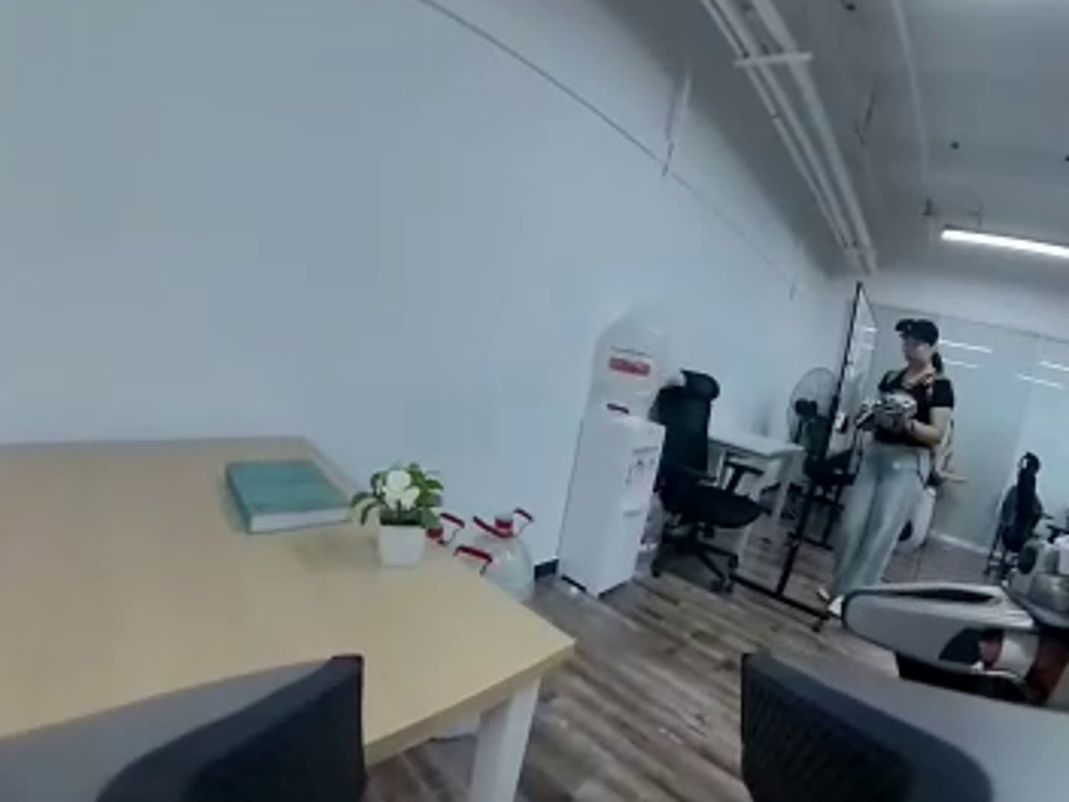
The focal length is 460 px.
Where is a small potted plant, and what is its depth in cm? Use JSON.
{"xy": [405, 496], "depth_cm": 58.9}
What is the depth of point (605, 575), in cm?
215.7
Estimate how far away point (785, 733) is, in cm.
7.1
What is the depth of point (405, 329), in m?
1.362
